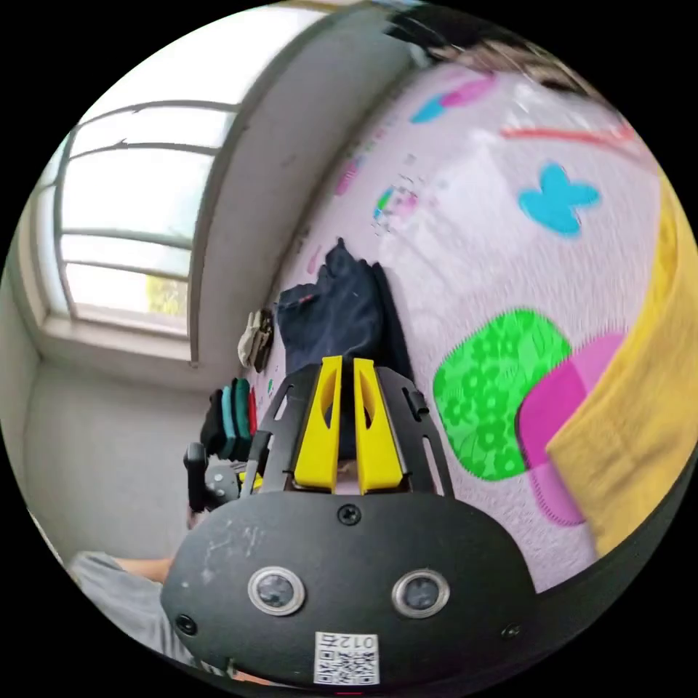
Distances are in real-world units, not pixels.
How far does the spot at pixel [213, 234] sit from the spot at pixel [515, 419]? Round it. Tell me briefly.
I get 127cm.

From the camera, how far is the spot at pixel [334, 174]? Round it. Tell me briefly.
It's 64cm away.

The spot at pixel [467, 298] to the spot at pixel [334, 174], how far? Round it. Tell me briefly.
Looks like 84cm.

Please report the distance between the lens and the spot at pixel [454, 270]. Round it. Tell me briefly.
Looks like 21cm.

Can you tell how far the spot at pixel [213, 234] is from the camera? Round it. Tell me briefly.
Close to 80cm.

Based on this photo, what's the distance between the spot at pixel [517, 298] and the spot at pixel [454, 270]? Round it. Tell me briefly.
I'd say 9cm.

I want to know how far the spot at pixel [517, 298] is from the camera. Round it. Tell me briefly.
15cm.

